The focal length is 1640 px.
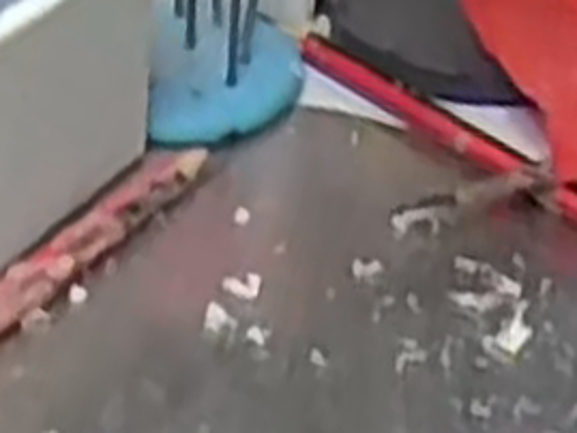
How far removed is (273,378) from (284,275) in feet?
0.093

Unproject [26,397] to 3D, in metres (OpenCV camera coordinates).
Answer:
(-0.049, 0.034, 0.309)

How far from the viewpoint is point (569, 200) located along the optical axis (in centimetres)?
36.5

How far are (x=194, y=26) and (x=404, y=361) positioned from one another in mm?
111

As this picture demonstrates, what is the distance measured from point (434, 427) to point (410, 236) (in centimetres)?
5.3

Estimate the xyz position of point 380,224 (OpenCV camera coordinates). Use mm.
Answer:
(20, 2, 356)

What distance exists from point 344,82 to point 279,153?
0.030 m

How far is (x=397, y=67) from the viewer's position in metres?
0.392

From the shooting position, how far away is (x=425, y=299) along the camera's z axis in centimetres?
34.1

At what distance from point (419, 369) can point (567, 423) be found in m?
0.030

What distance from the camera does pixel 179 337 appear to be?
32.5 centimetres

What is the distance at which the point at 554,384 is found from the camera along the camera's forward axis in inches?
12.85

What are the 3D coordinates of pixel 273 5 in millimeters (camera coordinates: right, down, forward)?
(-4, -53, 410)

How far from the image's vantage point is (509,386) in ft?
1.065

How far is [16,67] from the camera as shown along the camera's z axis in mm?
307

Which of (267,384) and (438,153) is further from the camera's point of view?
(438,153)

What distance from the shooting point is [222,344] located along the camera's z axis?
32.7 centimetres

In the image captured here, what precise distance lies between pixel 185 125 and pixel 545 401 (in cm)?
10.7

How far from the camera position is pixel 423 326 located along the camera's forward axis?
0.335m
